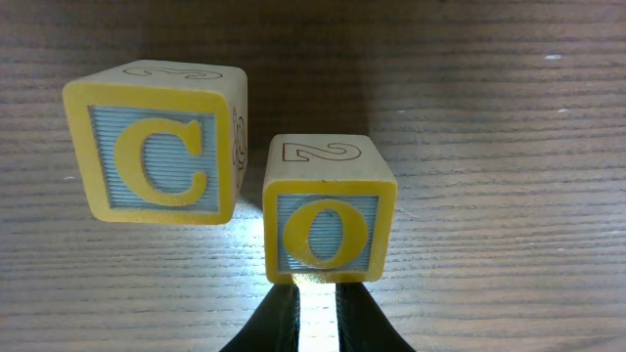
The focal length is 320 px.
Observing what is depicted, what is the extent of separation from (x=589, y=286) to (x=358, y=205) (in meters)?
0.130

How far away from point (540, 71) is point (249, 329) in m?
0.103

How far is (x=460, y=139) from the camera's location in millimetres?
99

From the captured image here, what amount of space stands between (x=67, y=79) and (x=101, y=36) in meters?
0.016

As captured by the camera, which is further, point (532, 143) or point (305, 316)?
point (305, 316)

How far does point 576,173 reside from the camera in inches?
4.24

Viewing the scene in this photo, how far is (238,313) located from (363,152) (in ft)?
0.280

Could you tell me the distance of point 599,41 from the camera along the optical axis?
0.089 meters

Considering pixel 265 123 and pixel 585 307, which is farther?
pixel 585 307

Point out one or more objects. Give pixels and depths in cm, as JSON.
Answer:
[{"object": "table", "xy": [509, 147], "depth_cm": 10.1}]

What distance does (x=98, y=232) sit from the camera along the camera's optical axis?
0.341 ft

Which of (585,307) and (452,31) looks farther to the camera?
(585,307)

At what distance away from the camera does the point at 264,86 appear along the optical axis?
0.087m

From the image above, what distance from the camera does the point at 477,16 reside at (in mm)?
83

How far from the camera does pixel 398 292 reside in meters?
0.126

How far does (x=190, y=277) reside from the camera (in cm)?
11.5

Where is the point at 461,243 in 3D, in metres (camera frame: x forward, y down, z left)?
(0.118, 0.025, -0.054)

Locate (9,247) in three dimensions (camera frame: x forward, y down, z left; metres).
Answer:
(0.104, 0.024, 0.101)
